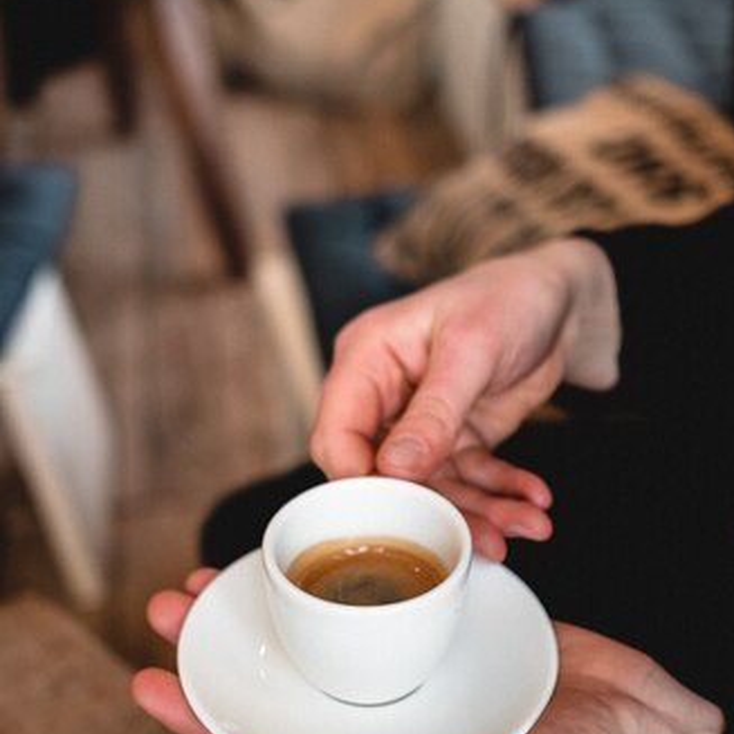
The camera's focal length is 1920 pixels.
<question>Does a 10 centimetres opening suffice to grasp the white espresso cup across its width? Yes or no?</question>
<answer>Yes.</answer>
